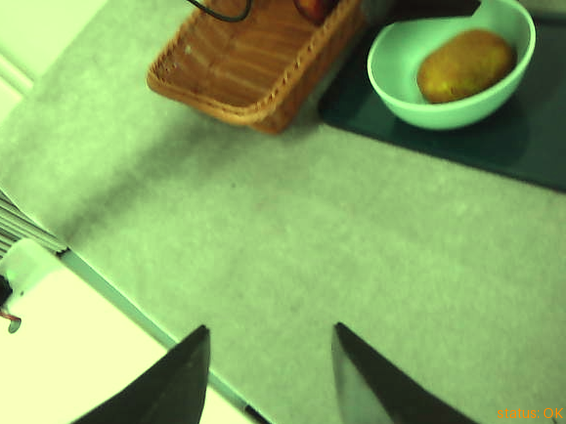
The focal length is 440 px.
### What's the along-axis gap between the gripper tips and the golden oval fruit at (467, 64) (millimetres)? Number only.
258

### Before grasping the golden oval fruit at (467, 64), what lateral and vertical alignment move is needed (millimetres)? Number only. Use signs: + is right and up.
[151, 70]

